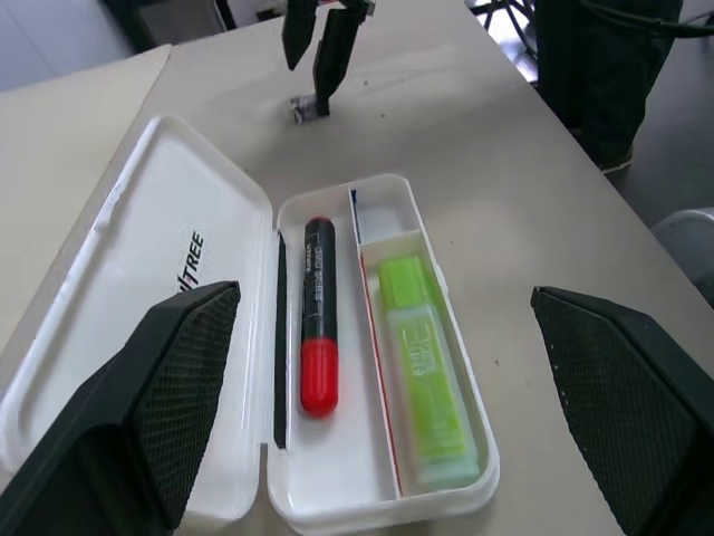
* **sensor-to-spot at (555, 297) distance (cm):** 9
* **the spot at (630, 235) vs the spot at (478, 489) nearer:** spot at (478, 489)
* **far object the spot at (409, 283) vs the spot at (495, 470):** spot at (409, 283)
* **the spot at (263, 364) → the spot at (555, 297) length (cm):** 14
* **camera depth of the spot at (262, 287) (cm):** 23
